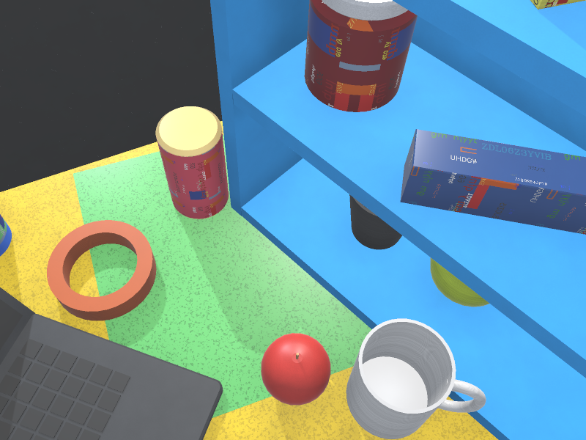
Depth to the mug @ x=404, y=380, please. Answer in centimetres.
56.8
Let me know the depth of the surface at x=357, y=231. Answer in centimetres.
61.6
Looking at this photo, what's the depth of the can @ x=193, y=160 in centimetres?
57.1
